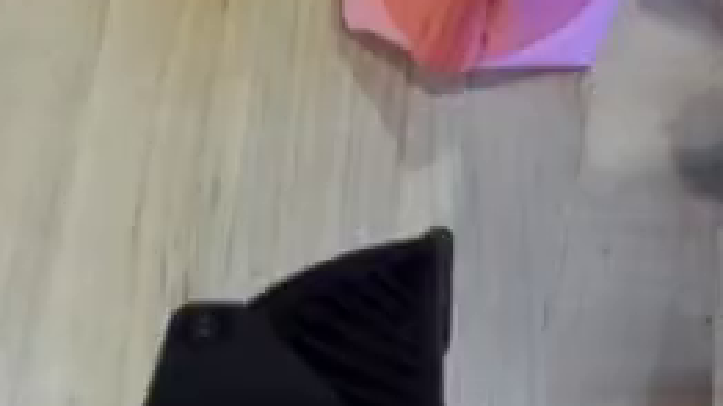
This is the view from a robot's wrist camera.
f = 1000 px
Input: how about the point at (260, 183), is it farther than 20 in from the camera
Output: no
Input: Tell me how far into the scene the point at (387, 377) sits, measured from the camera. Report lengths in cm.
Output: 16.0 cm
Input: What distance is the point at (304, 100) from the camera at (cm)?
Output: 29.6 cm
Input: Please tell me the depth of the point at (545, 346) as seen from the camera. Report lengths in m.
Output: 0.273 m
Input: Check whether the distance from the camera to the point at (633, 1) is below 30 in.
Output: yes
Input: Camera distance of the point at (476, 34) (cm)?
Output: 26.7 cm
